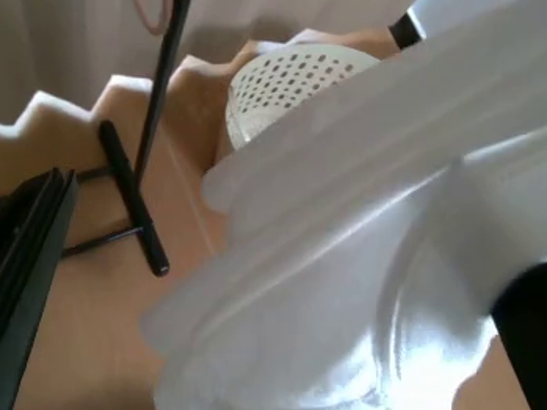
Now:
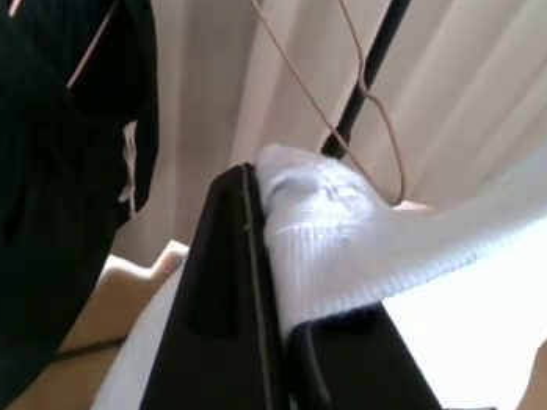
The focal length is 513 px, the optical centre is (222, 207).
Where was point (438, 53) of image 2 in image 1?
out of view
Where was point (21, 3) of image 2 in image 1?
out of view
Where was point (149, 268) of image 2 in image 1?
[9, 121]
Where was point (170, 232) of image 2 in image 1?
[27, 76]
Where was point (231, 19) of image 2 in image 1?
out of view
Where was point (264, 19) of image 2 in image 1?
out of view
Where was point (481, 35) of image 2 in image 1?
out of view
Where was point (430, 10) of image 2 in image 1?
out of view
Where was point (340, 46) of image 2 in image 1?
out of view
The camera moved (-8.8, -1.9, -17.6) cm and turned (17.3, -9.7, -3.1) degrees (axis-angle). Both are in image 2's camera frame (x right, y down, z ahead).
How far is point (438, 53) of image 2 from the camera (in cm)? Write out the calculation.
In image 1: out of view, so can't triangulate
Depth by eye ≈ 108.1 cm
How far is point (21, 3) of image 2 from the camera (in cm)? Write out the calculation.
In image 1: out of view, so can't triangulate
Depth by eye ≈ 43.9 cm
